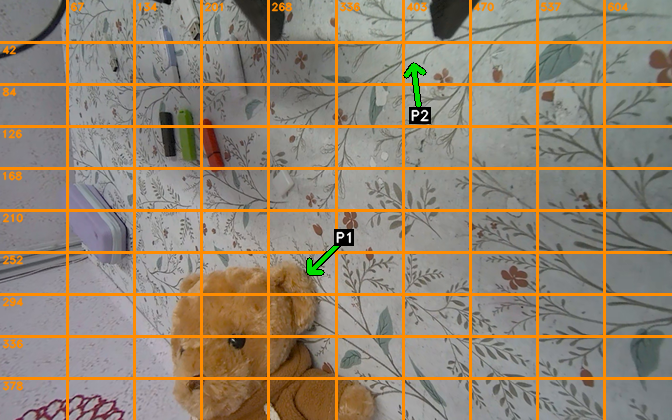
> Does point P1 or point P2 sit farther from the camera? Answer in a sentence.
Point P1 is further.
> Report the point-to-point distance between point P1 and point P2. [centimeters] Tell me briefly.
Roughly 19.1cm.
